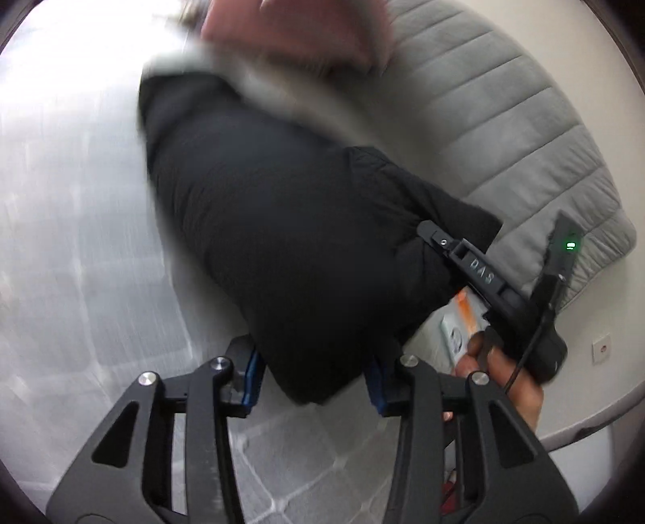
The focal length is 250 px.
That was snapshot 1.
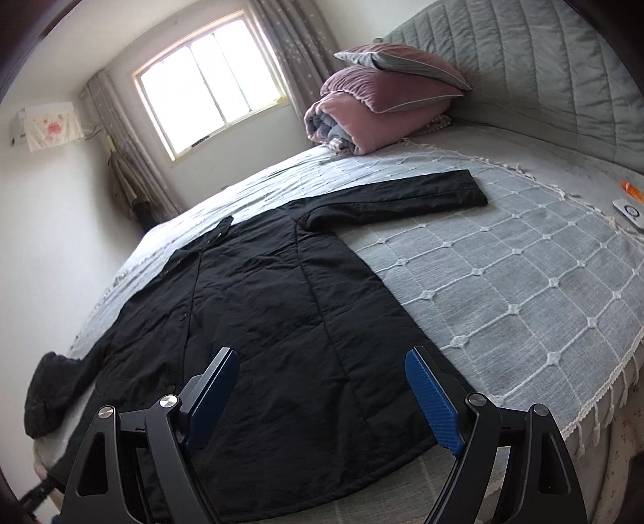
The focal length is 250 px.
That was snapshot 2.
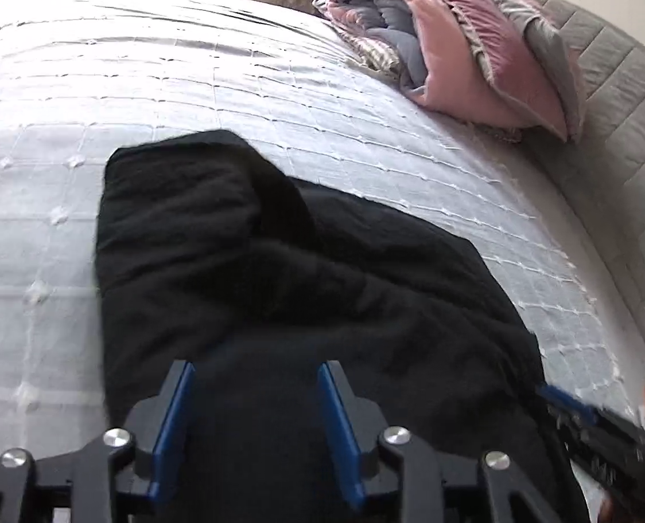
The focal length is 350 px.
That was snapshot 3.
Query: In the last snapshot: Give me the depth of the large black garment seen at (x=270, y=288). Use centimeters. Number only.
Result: 19.0
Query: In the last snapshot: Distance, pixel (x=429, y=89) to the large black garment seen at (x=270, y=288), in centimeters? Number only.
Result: 76.8
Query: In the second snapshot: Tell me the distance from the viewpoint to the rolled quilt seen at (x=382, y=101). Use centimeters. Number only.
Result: 69.7
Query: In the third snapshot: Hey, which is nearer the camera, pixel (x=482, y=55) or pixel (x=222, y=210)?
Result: pixel (x=222, y=210)
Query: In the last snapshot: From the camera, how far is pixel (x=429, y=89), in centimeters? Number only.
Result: 75.7
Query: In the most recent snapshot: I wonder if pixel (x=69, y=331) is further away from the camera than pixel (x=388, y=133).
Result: No
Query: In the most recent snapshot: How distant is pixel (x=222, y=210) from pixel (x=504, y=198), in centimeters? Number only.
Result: 62.6
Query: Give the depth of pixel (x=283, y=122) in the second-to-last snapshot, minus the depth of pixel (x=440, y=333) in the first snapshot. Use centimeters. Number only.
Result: 168.5
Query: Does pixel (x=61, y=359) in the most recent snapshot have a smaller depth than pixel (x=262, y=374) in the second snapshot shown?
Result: Yes
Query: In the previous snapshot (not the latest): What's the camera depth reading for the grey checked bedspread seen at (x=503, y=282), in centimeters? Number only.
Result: 24.2
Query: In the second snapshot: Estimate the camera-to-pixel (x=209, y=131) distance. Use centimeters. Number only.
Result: 203.1
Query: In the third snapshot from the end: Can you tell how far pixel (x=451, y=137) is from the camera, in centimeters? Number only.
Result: 55.6
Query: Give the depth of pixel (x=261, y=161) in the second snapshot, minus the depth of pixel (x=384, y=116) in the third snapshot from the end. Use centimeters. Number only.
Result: 162.7
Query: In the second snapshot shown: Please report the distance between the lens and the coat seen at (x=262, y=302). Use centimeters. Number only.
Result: 34.5
